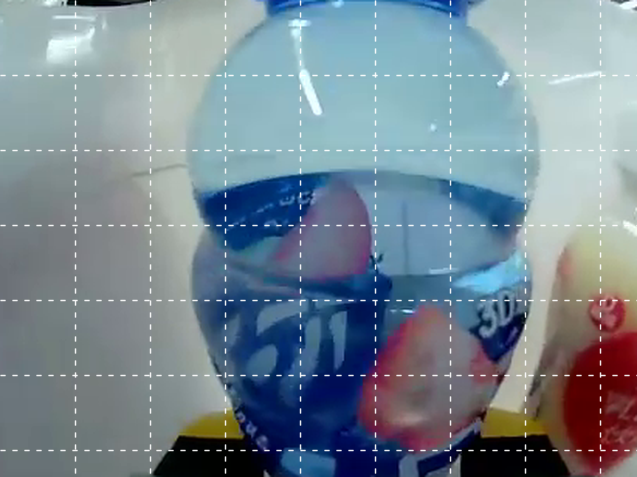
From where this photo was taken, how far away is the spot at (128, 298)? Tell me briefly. I'd say 11.1 centimeters.
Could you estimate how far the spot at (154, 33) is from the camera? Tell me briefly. About 10.1 centimeters from the camera.
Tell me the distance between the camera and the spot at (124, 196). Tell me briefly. Approximately 11.0 centimeters.
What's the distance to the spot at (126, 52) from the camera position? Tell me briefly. It's 9.8 centimeters away.
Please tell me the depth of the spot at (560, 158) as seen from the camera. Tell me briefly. Looks like 9.7 centimeters.
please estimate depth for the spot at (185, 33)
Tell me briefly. Roughly 10.4 centimeters.
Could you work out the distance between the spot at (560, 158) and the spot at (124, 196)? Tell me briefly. Roughly 16.7 centimeters.
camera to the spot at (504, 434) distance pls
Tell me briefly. I'd estimate 7.0 centimeters.
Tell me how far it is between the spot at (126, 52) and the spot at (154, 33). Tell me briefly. Approximately 1.3 centimeters.
